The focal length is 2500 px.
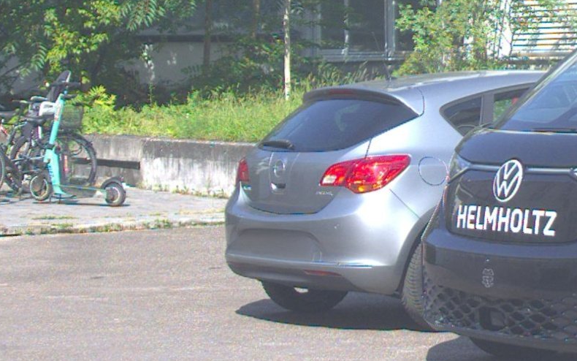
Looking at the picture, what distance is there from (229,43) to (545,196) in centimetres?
2370

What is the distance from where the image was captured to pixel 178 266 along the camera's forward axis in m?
19.5

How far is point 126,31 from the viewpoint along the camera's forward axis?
30.7 m

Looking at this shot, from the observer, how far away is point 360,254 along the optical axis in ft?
45.9

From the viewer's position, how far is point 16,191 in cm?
2511

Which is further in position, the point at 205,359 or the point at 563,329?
the point at 205,359

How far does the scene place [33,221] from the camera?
23088 millimetres

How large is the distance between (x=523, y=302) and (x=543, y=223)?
391 millimetres

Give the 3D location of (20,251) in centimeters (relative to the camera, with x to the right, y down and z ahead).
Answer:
(-225, 59, 2122)

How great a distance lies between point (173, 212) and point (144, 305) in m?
7.36

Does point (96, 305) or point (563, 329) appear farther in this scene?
point (96, 305)

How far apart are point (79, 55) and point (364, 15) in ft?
12.0

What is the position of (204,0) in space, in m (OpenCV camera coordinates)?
(-0.99, -2.10, 29.52)

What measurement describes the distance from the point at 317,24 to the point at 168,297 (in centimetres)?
1422

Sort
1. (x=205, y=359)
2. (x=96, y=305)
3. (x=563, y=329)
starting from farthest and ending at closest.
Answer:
(x=96, y=305) → (x=205, y=359) → (x=563, y=329)

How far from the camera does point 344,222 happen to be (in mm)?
14077

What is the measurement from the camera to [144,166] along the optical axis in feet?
93.4

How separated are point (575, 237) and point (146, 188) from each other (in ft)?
44.7

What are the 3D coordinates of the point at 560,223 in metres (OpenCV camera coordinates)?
(1.28, 0.20, 11.76)

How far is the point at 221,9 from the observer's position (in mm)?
35917

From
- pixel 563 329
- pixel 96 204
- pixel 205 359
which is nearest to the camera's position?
pixel 563 329

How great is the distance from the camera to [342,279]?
1410 cm
